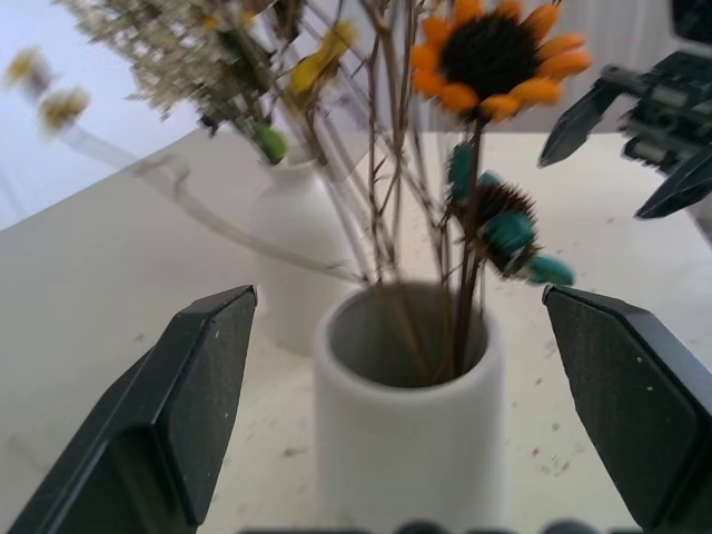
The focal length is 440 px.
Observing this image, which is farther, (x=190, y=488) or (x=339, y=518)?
(x=339, y=518)

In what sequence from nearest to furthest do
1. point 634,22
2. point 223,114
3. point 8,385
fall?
point 223,114 < point 8,385 < point 634,22

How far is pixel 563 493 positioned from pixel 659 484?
185mm

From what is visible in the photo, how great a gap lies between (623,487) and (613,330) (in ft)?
0.09

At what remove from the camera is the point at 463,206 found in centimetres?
13.2

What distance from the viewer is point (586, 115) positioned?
0.779 feet

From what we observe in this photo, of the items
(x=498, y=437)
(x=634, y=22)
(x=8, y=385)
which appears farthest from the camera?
(x=634, y=22)

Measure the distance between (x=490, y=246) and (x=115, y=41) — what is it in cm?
20.4

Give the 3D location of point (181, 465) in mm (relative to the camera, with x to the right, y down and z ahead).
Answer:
(-25, 28, 63)

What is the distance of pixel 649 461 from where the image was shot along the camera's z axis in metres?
0.07

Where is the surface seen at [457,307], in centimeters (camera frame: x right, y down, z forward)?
(3.3, 1.2, 14.4)

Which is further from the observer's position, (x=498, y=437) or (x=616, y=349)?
(x=498, y=437)

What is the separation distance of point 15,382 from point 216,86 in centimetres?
27.0

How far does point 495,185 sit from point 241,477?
208 millimetres

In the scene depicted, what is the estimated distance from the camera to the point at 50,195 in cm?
60.4

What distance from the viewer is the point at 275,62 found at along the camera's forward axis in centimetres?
22.6

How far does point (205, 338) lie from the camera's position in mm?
72

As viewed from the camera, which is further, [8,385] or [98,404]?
[8,385]

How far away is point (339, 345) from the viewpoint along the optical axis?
0.488ft

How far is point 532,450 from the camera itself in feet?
0.80

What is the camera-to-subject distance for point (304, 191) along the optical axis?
26.9 centimetres

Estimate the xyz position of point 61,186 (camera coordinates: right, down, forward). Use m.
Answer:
(-0.422, -0.122, 0.618)

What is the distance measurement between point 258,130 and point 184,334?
205mm
